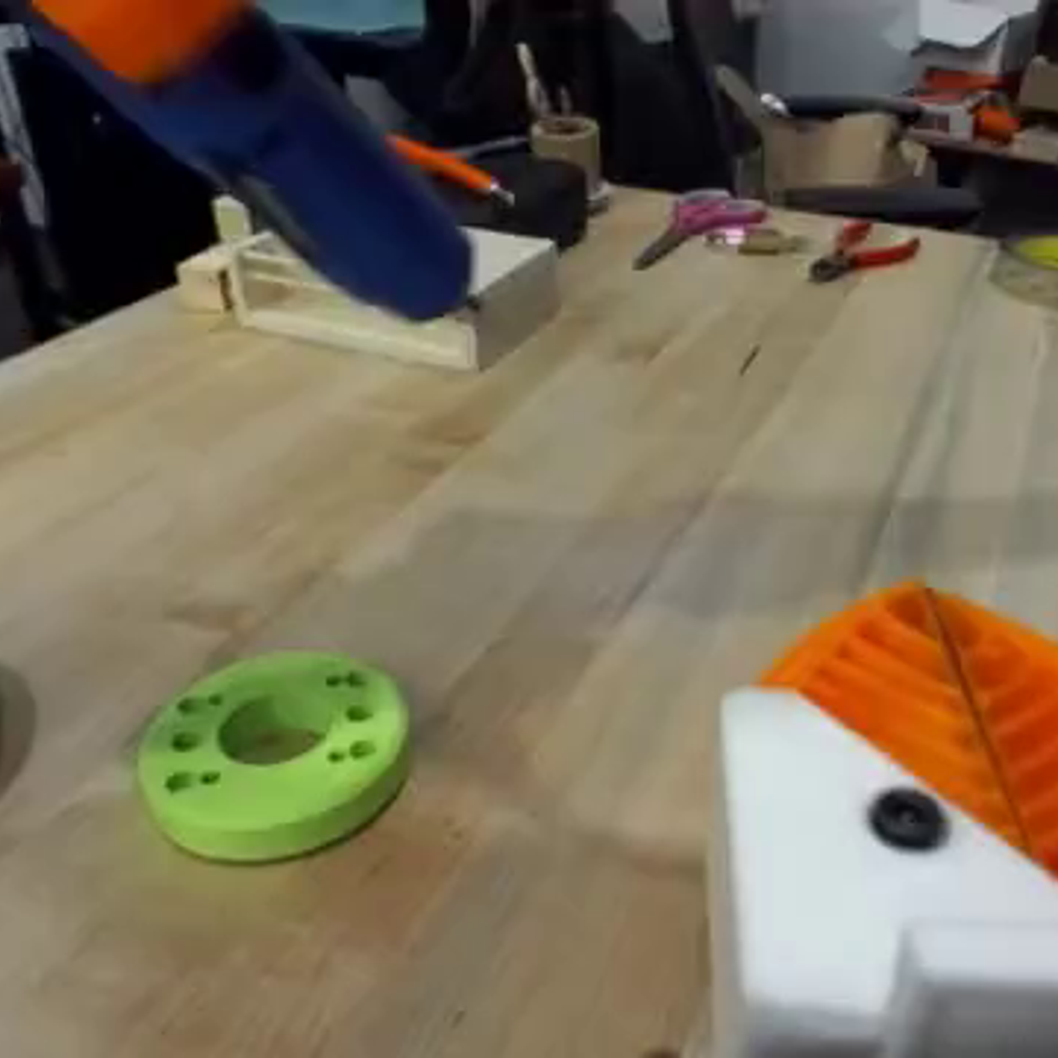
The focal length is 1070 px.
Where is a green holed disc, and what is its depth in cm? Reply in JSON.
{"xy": [271, 753], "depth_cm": 38.3}
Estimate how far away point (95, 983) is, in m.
0.31
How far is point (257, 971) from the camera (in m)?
0.31
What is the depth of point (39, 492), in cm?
53.3
